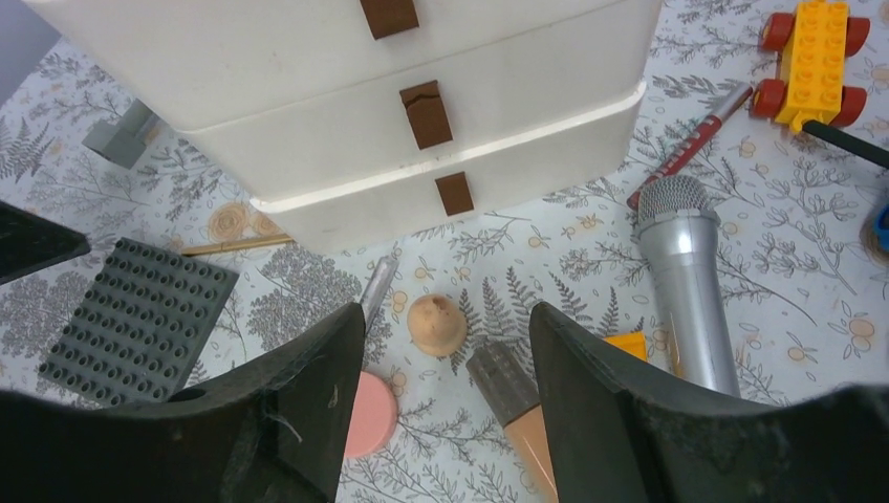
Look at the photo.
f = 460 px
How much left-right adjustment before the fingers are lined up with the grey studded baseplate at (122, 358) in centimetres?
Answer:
25.7 cm to the left
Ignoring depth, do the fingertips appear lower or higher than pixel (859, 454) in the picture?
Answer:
higher
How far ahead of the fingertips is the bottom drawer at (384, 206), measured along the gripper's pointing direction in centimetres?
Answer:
approx. 14.6 cm
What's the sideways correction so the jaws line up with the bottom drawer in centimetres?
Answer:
4.4 cm to the left
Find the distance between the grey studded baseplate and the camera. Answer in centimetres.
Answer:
approx. 35.4 cm
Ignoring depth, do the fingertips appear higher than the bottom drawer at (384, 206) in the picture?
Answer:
no
